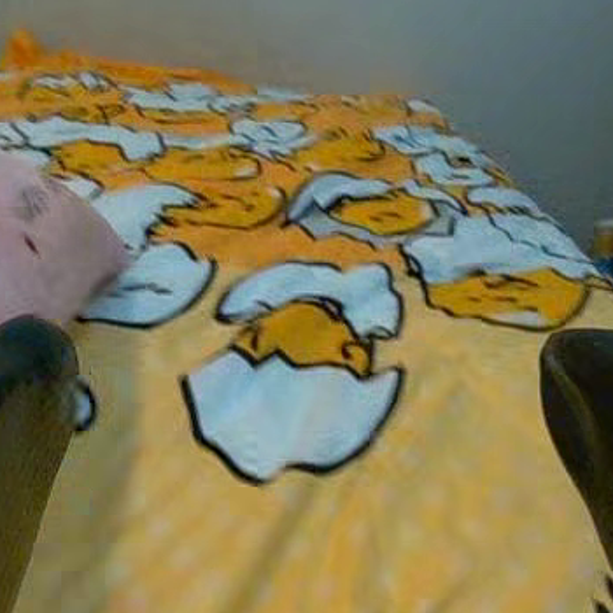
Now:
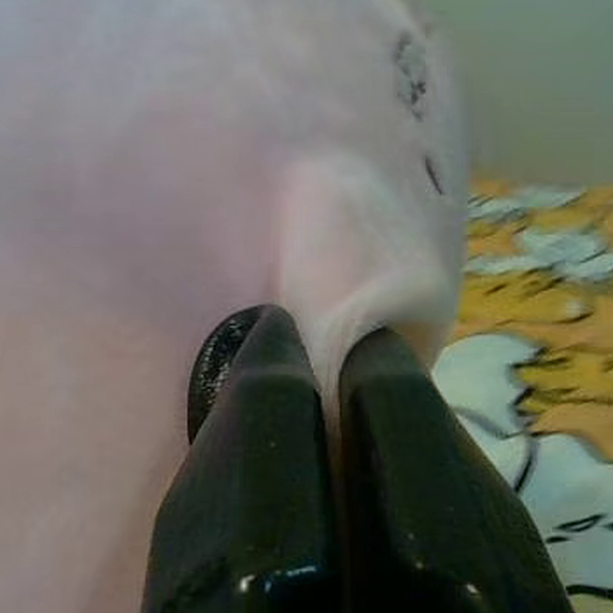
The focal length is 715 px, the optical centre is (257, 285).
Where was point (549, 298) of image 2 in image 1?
[233, 163]
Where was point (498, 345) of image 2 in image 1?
[165, 192]
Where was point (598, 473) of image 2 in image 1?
[177, 265]
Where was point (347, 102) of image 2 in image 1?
out of view
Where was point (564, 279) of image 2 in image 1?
[254, 151]
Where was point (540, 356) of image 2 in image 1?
[197, 202]
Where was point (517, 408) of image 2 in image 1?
[149, 230]
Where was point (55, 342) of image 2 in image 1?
out of view
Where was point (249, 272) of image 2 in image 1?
out of view
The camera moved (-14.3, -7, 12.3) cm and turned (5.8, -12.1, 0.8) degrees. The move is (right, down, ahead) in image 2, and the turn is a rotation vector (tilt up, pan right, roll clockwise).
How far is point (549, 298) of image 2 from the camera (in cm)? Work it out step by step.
Same point in image 1: (233, 163)
Lens distortion: small
Without the rotation = (233, 163) rotated by (-5.8, 12.1, -0.8) degrees = (384, 235)
Shift in x = 384 - 549 = -165 px
Pixels from centre = 384 - 257 = 127 px
Depth = (focal length * move right - pixels from centre * move ahead) / shift = (715 * (-14.3) - 127 * 12.3) / (-165) = (-10224.5 - 1562.1) / (-165) = -11786.6 / (-165) = 71.4 cm
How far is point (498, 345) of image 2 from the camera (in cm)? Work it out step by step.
Same point in image 1: (165, 192)
Lens distortion: small
Without the rotation = (165, 192) rotated by (-5.8, 12.1, -0.8) degrees = (316, 266)
Shift in x = 316 - 498 = -182 px
Pixels from centre = 316 - 257 = 59 px
Depth = (focal length * move right - pixels from centre * move ahead) / shift = (715 * (-14.3) - 59 * 12.3) / (-182) = (-10224.5 - 725.7) / (-182) = -10950.2 / (-182) = 60.2 cm
